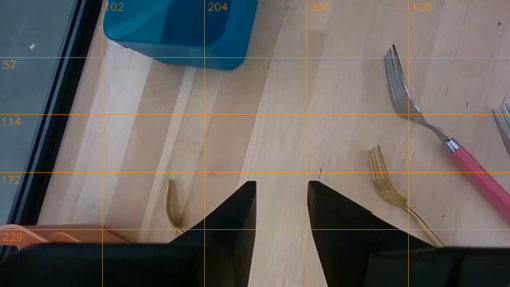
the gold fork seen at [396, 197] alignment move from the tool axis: 10 cm to the right / 6 cm down
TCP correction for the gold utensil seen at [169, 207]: 10 cm to the left / 10 cm down
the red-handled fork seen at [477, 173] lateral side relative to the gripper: right
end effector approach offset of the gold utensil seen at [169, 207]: 14 cm
